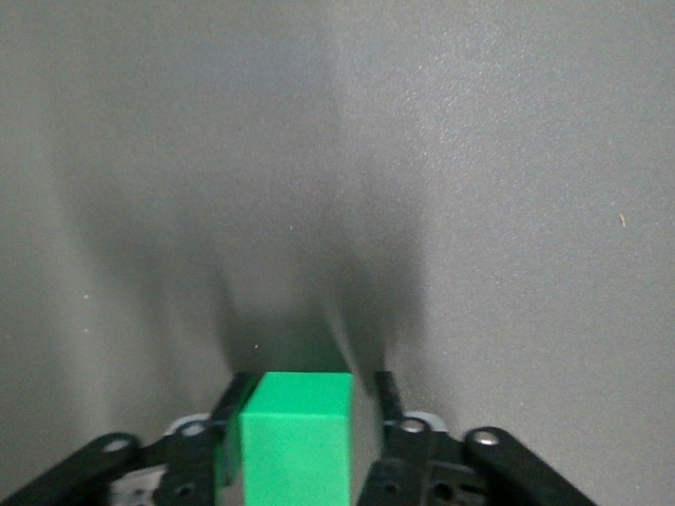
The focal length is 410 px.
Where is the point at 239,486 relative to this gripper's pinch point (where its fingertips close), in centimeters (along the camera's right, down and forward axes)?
(-3.1, 3.2, 0.3)

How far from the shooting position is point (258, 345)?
0.160 meters

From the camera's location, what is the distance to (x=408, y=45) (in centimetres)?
14.4

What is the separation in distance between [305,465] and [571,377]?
10.5 cm

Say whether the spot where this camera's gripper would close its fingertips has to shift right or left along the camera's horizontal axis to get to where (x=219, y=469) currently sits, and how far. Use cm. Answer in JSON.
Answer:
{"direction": "left", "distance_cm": 2.5}

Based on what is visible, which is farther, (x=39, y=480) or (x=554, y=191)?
(x=554, y=191)

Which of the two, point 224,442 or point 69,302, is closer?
point 224,442

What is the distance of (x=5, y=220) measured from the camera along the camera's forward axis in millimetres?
159

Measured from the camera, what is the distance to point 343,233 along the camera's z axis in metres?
0.153

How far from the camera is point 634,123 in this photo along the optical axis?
0.143 meters

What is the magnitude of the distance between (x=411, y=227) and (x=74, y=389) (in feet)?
0.497

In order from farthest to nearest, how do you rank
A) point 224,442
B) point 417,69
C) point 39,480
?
1. point 417,69
2. point 224,442
3. point 39,480

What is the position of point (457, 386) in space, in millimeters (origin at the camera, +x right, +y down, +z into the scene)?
(45, 50, 158)

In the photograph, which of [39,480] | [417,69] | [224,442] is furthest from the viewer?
[417,69]

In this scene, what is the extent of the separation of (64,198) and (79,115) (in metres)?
0.032

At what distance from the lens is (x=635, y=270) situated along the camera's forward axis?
0.149m

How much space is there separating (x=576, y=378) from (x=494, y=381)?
3.1 centimetres

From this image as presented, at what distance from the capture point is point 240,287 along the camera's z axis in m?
0.158

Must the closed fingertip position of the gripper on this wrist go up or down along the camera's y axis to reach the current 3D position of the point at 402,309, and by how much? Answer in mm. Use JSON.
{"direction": "up", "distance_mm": 43}

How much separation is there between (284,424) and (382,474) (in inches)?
1.85

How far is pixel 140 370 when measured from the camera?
0.164 meters

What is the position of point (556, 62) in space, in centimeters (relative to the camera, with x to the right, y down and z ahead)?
(7.6, -6.8, 14.2)

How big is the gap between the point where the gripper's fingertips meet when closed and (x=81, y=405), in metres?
0.097

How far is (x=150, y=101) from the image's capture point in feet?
0.495

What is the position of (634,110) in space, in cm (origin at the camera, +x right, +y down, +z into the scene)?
(10.3, -5.2, 14.3)

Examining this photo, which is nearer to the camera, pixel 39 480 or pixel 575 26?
pixel 39 480

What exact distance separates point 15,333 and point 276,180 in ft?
0.408
